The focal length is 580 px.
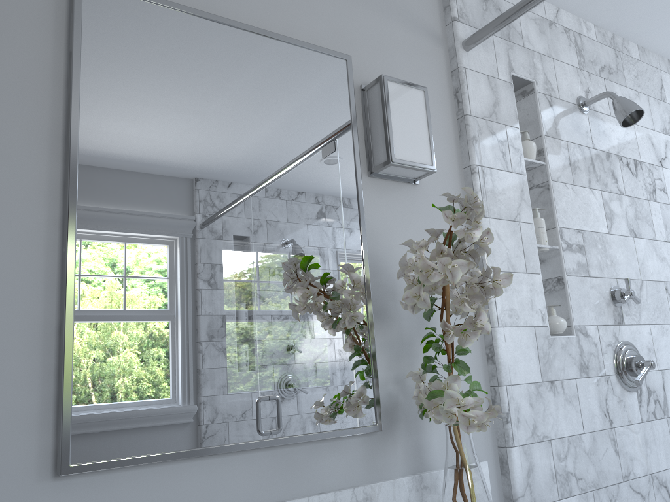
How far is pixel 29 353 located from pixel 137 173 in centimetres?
39

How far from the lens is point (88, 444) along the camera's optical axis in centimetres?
101

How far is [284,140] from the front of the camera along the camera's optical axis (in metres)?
1.39

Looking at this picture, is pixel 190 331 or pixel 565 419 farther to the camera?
pixel 565 419

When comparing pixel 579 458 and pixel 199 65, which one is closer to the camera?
pixel 199 65

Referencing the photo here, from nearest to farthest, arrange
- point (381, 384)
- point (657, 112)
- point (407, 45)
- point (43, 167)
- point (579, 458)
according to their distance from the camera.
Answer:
point (43, 167)
point (381, 384)
point (407, 45)
point (579, 458)
point (657, 112)

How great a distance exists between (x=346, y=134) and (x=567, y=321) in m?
3.57

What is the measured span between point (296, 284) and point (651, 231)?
429 cm

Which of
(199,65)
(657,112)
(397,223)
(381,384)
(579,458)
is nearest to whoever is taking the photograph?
(199,65)

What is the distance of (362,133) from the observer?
5.15 feet

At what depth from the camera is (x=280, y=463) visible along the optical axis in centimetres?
123

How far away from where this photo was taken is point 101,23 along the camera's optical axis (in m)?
1.20

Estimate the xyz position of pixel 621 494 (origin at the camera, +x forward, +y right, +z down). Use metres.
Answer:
(3.69, 1.82, 1.55)

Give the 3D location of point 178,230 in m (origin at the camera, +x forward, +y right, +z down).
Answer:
(1.19, -0.32, -0.04)

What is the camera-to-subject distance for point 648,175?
4.93m

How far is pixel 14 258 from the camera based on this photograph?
1038 mm

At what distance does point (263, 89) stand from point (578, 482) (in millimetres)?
3555

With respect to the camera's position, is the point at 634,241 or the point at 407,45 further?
the point at 634,241

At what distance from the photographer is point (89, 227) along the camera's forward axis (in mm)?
1095

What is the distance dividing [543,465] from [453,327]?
10.5ft

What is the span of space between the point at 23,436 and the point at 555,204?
4735 millimetres

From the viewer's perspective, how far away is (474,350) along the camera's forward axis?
63.9 inches

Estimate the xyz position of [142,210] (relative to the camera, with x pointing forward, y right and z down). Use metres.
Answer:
(1.16, -0.38, -0.08)
